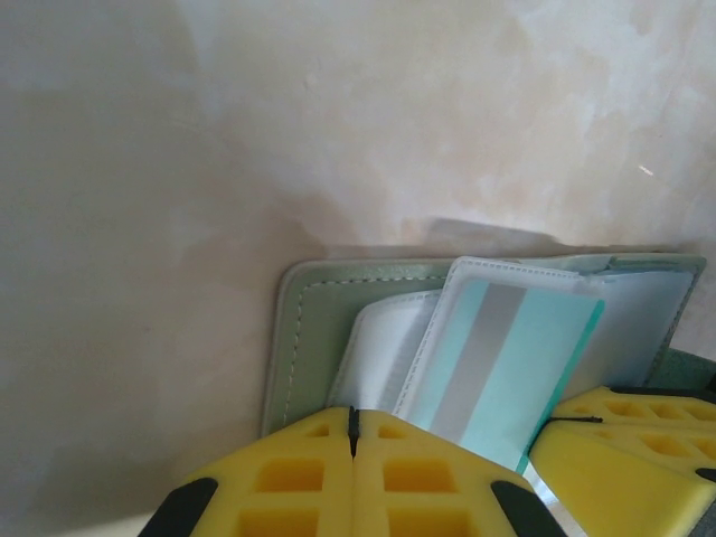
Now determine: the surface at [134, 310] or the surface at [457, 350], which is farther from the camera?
The surface at [457, 350] is more distant.

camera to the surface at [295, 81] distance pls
I'd say 0.064 m.

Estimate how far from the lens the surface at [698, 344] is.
Looks like 0.206 m.

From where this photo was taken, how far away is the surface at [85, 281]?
Its depth is about 0.060 m.

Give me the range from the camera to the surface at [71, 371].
It's about 0.064 m away.

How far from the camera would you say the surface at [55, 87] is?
0.051 m from the camera.

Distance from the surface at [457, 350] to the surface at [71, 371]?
Close to 0.077 m.

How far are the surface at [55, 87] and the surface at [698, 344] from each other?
Straight line: 0.258 m.

